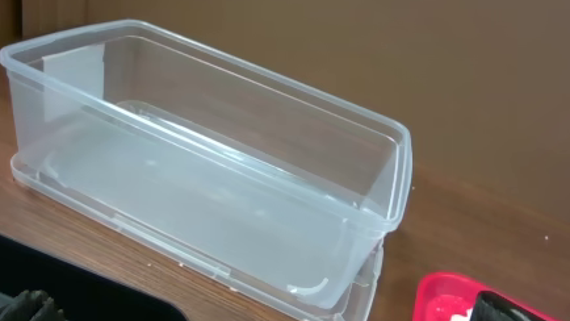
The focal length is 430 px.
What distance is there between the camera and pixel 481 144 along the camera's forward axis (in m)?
0.585

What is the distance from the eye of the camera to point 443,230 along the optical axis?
0.484m

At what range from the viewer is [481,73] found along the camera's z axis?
549mm

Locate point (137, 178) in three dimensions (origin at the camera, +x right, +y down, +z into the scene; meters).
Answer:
(-0.113, 0.014, 0.321)

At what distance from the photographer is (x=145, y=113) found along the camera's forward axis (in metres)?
0.501

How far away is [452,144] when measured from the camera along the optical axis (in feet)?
1.958

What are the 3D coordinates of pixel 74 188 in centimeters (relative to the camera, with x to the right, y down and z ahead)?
(-17.9, 2.4, 35.3)

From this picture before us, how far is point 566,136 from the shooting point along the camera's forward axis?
0.549 m

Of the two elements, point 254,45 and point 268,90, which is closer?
point 268,90

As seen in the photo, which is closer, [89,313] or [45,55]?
[89,313]

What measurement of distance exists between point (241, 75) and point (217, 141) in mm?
85

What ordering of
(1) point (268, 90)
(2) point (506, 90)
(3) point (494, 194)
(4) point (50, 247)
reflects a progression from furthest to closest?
(3) point (494, 194), (2) point (506, 90), (1) point (268, 90), (4) point (50, 247)

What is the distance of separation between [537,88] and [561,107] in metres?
0.037

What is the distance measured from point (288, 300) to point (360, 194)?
0.176 m

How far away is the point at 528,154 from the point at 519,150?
0.013 metres

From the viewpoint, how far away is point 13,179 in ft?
1.154

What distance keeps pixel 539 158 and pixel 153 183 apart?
1.642 ft

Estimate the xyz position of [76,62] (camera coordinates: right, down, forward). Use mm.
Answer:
(-199, -93, 397)

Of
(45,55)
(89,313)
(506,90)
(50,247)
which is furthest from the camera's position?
(506,90)

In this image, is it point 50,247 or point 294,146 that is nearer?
point 50,247

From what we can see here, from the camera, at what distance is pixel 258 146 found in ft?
1.604

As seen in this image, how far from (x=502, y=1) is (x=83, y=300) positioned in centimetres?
53.3

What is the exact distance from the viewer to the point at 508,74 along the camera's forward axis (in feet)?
1.774
